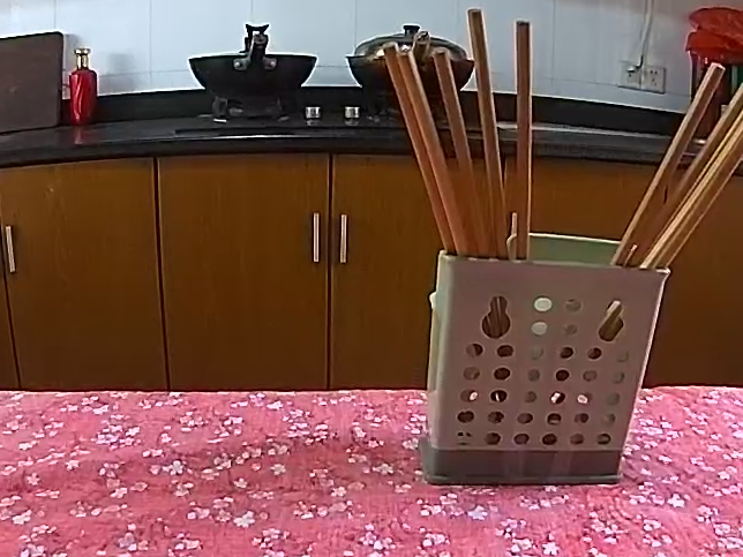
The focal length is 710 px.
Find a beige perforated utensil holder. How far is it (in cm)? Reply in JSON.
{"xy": [540, 347], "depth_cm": 40.3}
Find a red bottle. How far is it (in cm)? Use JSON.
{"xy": [84, 87], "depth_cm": 180.5}
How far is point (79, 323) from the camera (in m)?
1.581
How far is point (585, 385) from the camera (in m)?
0.412
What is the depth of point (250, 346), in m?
1.638
